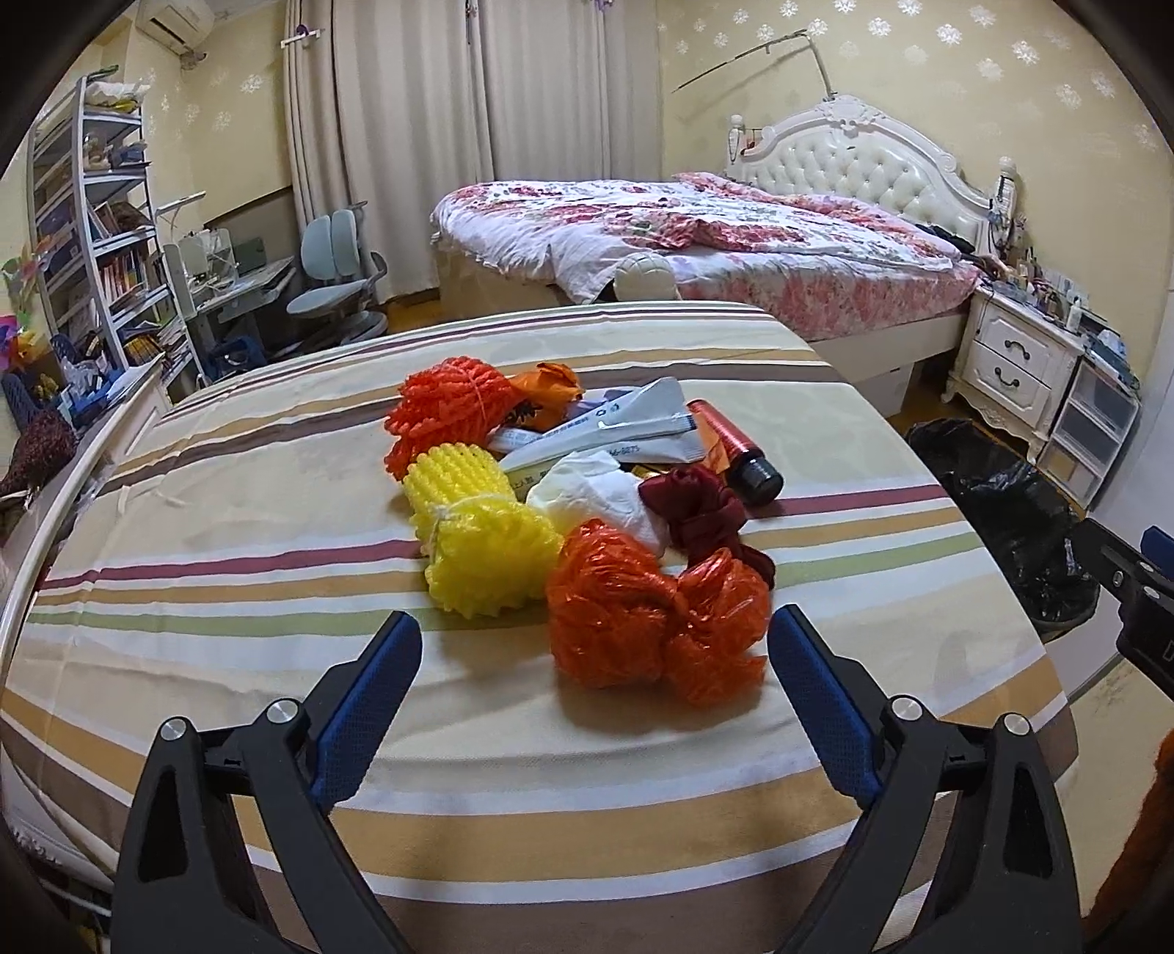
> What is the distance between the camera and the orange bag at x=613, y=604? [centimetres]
Approximately 13.1 cm.
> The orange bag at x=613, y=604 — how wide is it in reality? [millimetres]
Approximately 40 mm.
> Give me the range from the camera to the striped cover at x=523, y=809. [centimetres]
Approximately 11.5 cm.
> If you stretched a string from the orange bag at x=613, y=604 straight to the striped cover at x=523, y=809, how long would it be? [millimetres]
Approximately 74 mm.
